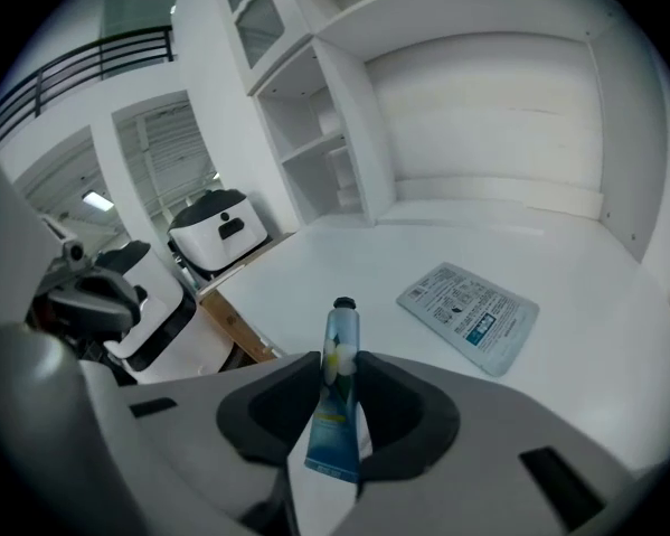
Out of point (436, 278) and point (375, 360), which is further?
point (436, 278)

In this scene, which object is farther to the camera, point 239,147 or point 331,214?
point 239,147

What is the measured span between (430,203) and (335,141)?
1.113 feet

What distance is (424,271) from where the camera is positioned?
245 millimetres

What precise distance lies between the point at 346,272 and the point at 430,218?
0.262m

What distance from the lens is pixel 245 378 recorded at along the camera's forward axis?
62mm

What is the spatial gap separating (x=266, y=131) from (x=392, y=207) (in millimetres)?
477

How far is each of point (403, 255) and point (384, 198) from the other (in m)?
0.265

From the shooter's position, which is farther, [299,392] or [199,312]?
[199,312]

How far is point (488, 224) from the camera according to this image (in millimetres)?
293

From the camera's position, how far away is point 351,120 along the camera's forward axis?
12.59 inches

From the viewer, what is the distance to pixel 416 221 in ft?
1.262

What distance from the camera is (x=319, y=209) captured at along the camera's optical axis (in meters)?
0.649

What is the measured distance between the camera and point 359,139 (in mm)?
353

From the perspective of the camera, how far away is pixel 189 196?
4284mm

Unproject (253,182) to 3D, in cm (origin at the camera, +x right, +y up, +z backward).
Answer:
(-60.1, 62.5, -110.0)

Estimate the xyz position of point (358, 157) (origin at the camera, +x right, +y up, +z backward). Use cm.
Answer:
(5.5, 26.5, -36.0)
